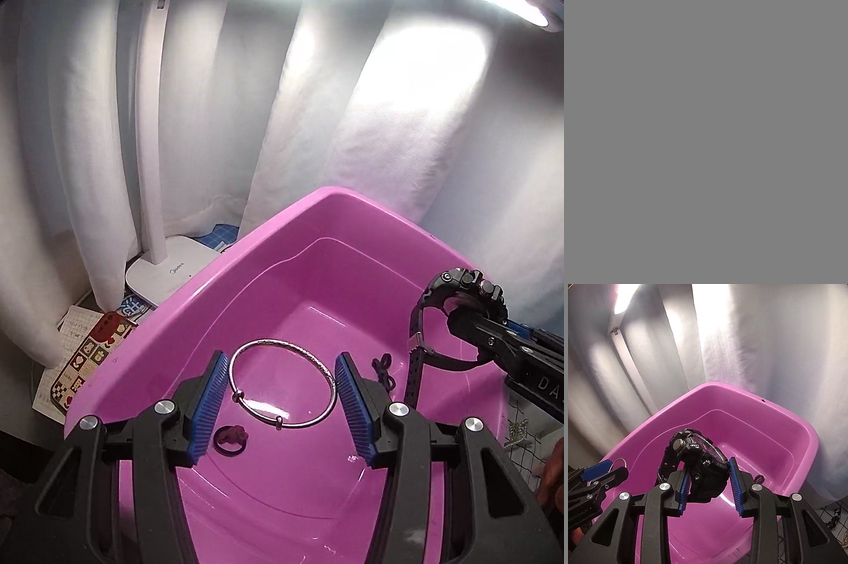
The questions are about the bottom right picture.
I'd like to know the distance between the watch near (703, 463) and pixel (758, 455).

23.2 cm.

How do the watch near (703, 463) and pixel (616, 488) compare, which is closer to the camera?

The watch near (703, 463).

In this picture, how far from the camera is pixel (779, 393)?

24.3 cm.

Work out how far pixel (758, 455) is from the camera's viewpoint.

28.7 cm.

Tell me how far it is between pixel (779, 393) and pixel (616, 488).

40.7 cm.

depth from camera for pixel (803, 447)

15.0 cm.

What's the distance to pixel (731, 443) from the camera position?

35.8 cm.

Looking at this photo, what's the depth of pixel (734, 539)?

20.8 cm.

